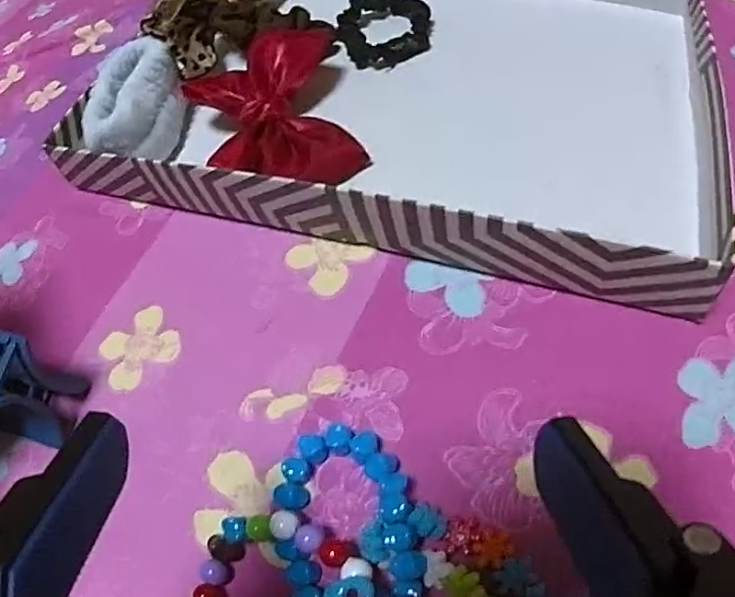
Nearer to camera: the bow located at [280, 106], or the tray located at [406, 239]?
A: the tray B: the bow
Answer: A
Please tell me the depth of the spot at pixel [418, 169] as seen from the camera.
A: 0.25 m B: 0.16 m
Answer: A
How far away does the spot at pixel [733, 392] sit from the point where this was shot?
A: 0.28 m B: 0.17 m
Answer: B
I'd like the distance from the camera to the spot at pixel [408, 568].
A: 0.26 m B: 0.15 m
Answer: B
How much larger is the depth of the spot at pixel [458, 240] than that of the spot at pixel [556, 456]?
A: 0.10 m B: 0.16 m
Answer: A
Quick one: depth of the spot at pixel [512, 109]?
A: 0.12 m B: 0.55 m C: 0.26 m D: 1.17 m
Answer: C
